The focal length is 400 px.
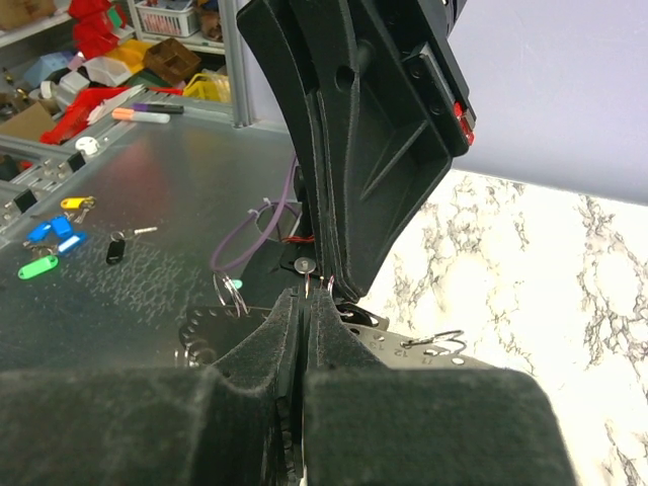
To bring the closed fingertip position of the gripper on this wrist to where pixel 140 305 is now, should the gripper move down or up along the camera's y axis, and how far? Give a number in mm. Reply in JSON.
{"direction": "down", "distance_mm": 56}

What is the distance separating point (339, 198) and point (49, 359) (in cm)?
46.3

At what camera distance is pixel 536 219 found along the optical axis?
0.648m

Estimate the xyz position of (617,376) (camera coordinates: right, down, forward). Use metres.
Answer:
(0.336, 0.151, 0.454)

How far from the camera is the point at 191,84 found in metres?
2.211

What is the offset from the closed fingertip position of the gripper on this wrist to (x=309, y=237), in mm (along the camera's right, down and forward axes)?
(-20, -32, 439)

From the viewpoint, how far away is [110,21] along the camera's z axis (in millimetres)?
2009

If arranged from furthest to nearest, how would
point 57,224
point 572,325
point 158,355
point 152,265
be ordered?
point 57,224 → point 152,265 → point 572,325 → point 158,355

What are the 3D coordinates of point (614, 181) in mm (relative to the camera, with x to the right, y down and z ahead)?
(533, -119, 728)

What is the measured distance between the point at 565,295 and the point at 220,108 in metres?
0.746

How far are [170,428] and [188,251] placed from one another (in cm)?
57.5

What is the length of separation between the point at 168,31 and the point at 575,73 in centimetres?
222.0

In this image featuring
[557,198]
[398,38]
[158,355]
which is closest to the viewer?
[398,38]

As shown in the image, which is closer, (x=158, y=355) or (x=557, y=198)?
(x=158, y=355)

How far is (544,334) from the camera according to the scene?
19.37 inches

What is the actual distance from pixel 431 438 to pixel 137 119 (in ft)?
3.080

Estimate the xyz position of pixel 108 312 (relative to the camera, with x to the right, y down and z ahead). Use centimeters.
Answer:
(-27.4, 8.3, 49.5)

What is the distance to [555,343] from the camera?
483mm

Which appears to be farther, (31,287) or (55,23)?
(55,23)

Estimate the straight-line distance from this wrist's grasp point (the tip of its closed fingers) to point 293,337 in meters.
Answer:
0.055

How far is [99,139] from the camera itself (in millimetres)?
765

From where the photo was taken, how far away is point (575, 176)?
0.740 m

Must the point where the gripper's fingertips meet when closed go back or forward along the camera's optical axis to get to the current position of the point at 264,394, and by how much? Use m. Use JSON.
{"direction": "back", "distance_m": 0.103}

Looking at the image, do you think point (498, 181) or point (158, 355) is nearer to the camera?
point (158, 355)

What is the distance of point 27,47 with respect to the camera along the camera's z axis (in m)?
1.862

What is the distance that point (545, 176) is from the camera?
0.756 metres

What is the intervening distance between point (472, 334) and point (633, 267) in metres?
0.295
